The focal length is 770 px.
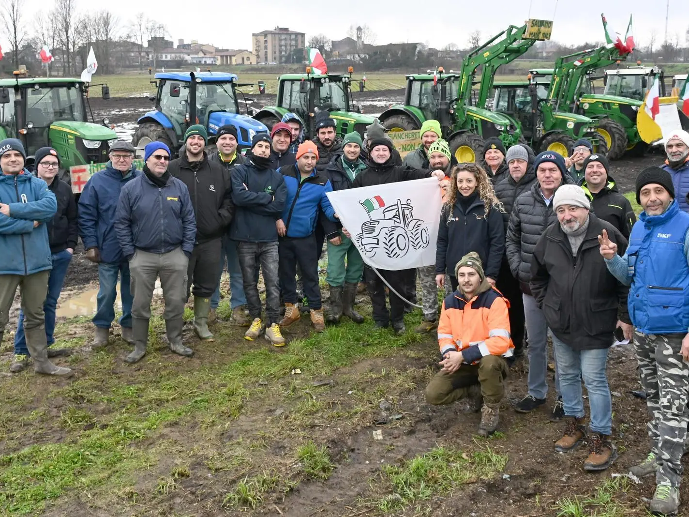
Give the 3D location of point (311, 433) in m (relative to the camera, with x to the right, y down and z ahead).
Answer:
(-0.21, 1.12, 4.92)

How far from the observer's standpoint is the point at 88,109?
498 inches

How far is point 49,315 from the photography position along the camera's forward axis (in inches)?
248

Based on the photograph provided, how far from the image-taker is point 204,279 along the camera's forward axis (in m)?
6.61

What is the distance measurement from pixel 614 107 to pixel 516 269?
15.9 m

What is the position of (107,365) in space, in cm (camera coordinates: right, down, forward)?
(-191, 86, 621)

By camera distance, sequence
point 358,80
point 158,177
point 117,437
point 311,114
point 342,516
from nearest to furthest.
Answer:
point 342,516, point 117,437, point 158,177, point 311,114, point 358,80

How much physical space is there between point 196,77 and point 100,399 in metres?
8.91

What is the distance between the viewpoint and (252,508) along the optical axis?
4.08 m

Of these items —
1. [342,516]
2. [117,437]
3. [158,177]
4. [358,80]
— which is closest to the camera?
[342,516]

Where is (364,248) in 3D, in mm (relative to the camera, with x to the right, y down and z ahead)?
(170, -84, 6471)

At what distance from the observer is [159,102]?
14032 millimetres

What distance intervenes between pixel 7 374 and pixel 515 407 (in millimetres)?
3885

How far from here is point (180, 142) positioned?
13.6 metres

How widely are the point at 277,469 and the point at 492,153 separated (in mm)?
2985

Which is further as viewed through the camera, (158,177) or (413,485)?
(158,177)

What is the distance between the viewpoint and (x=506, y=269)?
5684 mm

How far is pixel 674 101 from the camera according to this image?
6154 mm

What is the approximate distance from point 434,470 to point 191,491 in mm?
1363

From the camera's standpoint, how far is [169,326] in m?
6.36

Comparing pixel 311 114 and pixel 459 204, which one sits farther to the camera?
pixel 311 114

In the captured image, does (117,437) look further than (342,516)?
Yes

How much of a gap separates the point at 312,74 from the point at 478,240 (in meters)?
11.1
